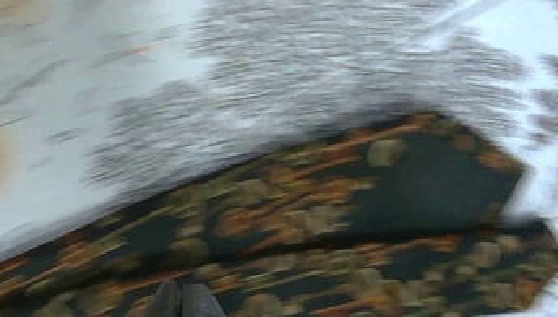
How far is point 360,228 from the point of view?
0.238 meters

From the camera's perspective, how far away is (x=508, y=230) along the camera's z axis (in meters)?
0.258

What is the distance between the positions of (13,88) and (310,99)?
8.9 cm

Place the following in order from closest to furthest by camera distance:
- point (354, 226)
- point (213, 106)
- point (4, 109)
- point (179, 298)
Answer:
point (179, 298) → point (4, 109) → point (213, 106) → point (354, 226)

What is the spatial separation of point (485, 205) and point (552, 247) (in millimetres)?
34

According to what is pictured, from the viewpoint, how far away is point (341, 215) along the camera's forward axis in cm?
23.4

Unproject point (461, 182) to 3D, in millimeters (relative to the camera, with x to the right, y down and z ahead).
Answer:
(60, 9, 245)

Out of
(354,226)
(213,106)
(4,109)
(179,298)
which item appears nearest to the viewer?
(179,298)

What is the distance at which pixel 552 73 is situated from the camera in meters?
0.251

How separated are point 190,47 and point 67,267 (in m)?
0.075

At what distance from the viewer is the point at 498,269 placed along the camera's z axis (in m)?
0.256

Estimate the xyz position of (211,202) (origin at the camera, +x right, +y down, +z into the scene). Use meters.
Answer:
(-0.021, 0.014, 0.217)

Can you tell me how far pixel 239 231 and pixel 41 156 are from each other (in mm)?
66

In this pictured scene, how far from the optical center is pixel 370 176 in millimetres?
230

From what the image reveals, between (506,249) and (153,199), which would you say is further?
(506,249)

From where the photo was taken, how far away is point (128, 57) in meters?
0.199

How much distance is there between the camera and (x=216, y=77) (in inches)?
8.27

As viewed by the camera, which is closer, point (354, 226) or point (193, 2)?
point (193, 2)

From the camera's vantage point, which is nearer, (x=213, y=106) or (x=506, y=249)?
(x=213, y=106)

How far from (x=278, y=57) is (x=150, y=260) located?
73mm

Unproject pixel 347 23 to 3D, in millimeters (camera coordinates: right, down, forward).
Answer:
(20, -40, 219)

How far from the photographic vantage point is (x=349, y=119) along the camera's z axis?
9.05 inches

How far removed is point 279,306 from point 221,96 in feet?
0.231
